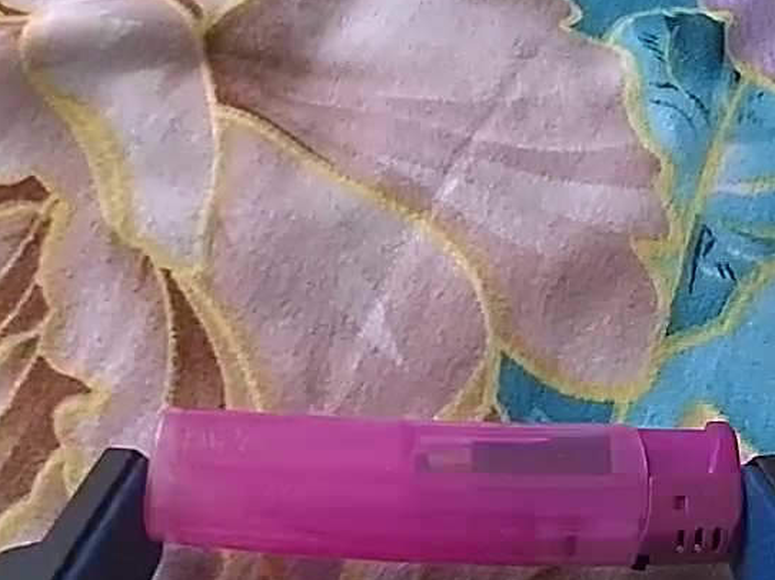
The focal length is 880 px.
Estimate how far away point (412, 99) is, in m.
0.167
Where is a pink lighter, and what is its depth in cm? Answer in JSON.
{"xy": [233, 482], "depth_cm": 10.8}
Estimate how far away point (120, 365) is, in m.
0.136
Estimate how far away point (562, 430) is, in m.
0.116
